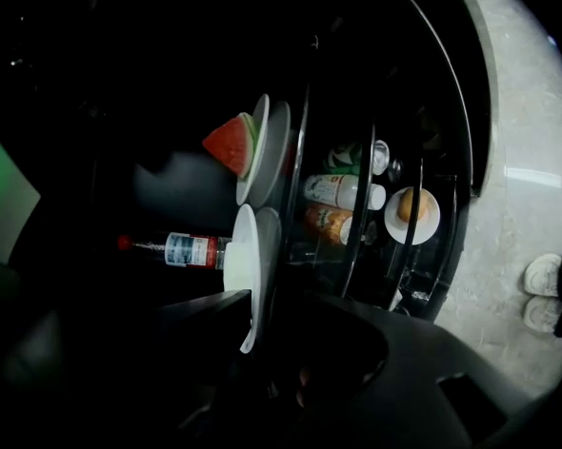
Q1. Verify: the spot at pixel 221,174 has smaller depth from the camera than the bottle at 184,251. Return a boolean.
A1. False

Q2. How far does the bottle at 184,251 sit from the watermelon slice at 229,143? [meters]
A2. ~0.181 meters.

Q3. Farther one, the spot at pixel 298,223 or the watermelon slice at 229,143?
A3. The spot at pixel 298,223.

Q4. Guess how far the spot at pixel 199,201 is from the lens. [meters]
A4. ~0.256 meters.

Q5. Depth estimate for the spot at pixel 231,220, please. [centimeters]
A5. ~28.3 centimeters.

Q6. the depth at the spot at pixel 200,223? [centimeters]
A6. ~26.3 centimeters.

